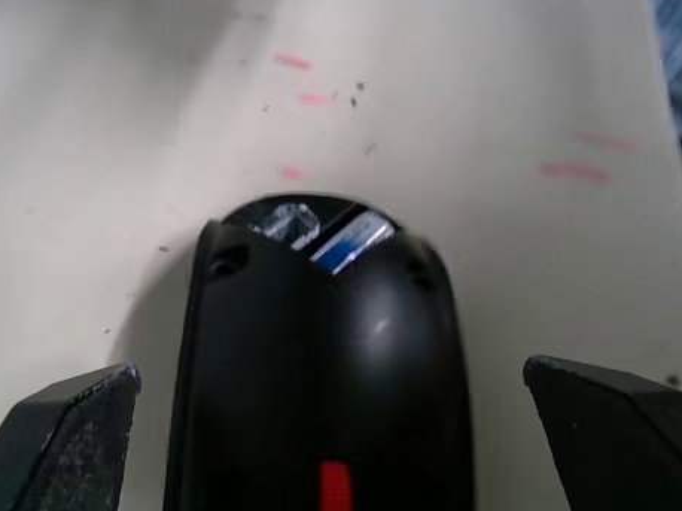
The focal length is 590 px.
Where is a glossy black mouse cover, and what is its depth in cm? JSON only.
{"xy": [319, 507], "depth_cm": 10.0}
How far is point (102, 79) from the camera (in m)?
0.187
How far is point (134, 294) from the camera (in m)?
0.145
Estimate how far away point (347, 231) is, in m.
0.136
